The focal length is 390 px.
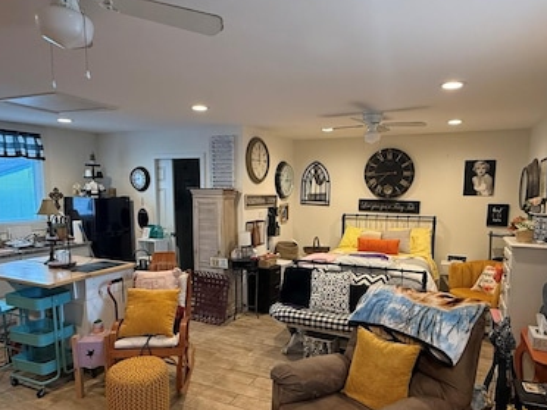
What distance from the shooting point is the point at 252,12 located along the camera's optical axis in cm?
189

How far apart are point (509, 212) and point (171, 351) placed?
16.3 feet

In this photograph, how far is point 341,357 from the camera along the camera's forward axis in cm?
228

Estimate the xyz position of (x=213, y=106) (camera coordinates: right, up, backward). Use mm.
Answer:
(-594, 985, -4082)

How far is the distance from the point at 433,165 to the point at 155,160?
167 inches

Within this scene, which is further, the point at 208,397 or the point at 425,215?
the point at 425,215

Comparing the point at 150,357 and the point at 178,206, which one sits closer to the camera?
the point at 150,357

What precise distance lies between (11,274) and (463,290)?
15.2 ft

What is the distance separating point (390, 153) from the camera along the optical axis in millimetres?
6138

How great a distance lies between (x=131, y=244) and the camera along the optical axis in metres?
6.20

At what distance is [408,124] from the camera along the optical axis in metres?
4.37

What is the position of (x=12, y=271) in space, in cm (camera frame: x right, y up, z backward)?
(-223, -59, -340)

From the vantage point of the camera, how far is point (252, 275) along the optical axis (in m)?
5.14

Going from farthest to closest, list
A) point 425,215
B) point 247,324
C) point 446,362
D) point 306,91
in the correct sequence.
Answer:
point 425,215 > point 247,324 > point 306,91 > point 446,362

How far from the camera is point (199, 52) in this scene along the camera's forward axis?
245cm

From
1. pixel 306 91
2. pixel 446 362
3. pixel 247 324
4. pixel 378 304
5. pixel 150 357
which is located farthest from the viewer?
pixel 247 324

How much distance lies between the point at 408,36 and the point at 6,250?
480 centimetres

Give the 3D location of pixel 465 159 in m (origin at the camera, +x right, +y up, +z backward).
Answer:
(2.86, 0.66, -5.66)

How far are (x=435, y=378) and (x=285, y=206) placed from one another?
4755 mm

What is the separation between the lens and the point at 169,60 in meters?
2.64

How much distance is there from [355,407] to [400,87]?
2427mm

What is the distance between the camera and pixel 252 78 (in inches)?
119

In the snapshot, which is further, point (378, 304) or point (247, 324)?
point (247, 324)
